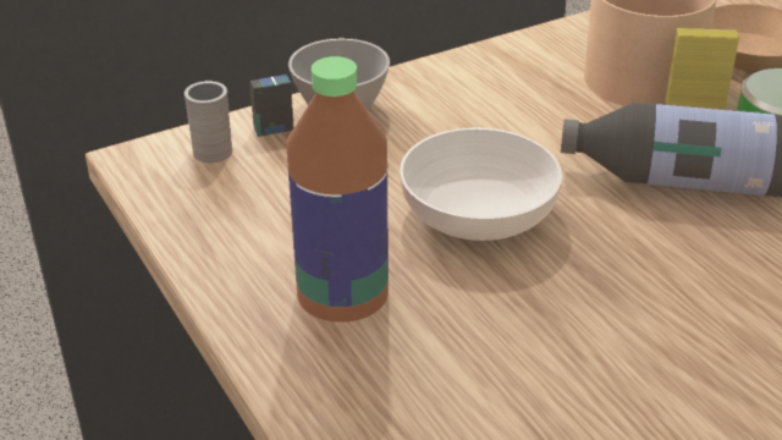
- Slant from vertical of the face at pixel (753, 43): 90 deg
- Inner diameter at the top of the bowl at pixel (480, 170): 126 millimeters
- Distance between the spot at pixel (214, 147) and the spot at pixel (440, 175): 202 millimeters
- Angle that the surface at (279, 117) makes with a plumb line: 0 deg
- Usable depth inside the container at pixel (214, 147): 55 millimeters
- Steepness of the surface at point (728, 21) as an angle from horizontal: 54 deg
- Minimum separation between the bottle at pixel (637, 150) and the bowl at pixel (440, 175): 24 millimeters
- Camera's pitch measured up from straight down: 53 deg
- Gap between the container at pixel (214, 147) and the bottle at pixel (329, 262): 178 millimeters
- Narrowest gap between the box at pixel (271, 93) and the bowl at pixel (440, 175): 144 millimeters
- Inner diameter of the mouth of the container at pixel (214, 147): 31 millimeters
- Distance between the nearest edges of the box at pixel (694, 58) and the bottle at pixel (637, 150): 60 millimeters
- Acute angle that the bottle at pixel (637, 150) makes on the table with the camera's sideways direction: 10 deg
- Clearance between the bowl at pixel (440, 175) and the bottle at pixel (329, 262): 47 millimeters
